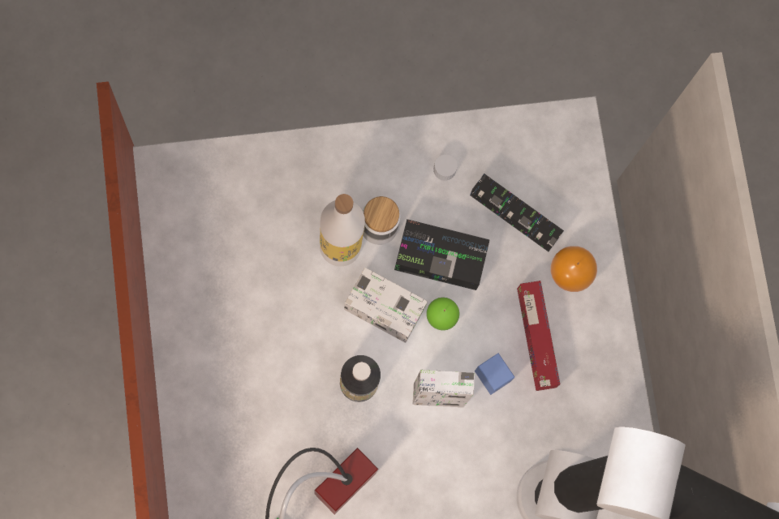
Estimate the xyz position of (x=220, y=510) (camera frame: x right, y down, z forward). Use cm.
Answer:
(-29.5, 43.9, 249.9)

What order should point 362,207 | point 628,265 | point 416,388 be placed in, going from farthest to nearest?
point 628,265 > point 362,207 > point 416,388

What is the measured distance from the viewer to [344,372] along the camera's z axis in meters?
2.46

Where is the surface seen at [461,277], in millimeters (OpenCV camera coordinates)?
(129, 33, 2563)

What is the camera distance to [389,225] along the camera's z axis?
2.53 metres

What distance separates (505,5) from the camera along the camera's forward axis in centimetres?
348.0

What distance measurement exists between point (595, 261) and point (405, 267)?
1.123 feet

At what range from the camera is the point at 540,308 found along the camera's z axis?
8.410 feet

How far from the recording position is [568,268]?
2.55m

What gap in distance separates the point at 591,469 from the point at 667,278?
1041mm

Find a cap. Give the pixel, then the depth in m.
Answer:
(445, 167), 2.633 m

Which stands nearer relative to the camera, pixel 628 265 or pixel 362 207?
pixel 362 207

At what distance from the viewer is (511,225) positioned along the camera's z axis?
264.0cm

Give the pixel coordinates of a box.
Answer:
(385, 305)

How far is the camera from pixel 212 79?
3.40 meters

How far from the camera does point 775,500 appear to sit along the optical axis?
2.53 m

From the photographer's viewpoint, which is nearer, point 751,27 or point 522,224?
point 522,224

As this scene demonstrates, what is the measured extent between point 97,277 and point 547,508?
1384 mm

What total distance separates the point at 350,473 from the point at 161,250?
0.54 metres
